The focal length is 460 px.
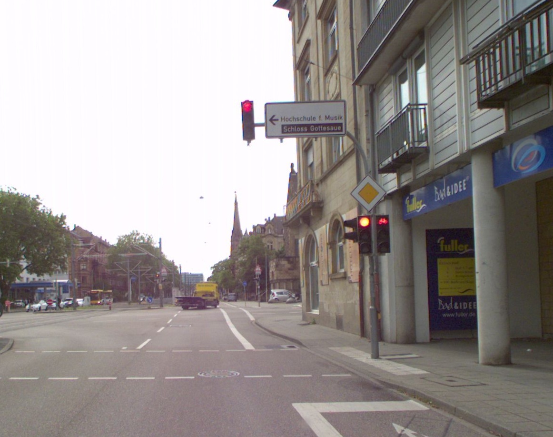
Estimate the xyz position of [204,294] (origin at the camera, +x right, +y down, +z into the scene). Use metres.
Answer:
(-7.89, 7.94, 47.79)

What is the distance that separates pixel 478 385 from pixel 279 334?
34.3 ft

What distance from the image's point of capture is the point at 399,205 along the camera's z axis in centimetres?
1303

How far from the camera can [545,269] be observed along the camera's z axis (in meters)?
13.3

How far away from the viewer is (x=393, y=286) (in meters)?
12.9

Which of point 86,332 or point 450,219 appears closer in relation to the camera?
point 450,219

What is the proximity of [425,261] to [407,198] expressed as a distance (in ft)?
5.76

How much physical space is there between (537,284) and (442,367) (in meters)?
6.09

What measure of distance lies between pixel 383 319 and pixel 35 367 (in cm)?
901

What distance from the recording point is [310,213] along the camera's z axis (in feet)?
62.1

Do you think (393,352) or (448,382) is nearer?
(448,382)

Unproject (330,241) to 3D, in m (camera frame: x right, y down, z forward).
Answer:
(1.79, 0.88, 17.37)

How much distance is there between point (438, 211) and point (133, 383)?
31.0ft

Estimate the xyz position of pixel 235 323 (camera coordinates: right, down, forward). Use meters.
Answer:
(-2.21, 5.29, 22.92)

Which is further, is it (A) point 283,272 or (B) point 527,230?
(A) point 283,272

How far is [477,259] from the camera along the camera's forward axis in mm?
9343

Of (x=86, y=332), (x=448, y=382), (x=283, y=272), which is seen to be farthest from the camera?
(x=283, y=272)

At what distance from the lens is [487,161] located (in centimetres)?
946

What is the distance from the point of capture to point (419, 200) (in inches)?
475

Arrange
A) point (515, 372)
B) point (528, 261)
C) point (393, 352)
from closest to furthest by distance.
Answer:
point (515, 372) < point (393, 352) < point (528, 261)

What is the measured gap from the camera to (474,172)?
955cm

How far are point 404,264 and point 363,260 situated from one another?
1.48 metres

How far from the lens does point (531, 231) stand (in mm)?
13633
